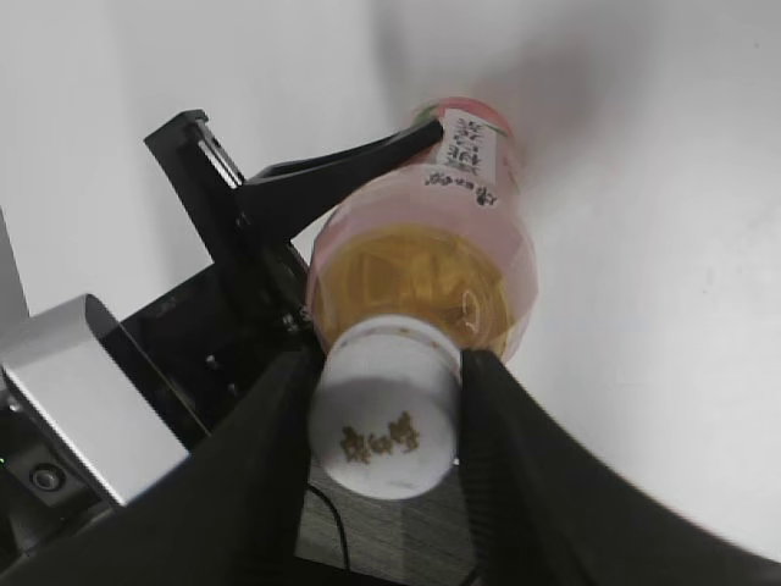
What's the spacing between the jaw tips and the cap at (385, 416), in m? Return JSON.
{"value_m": 0.011}
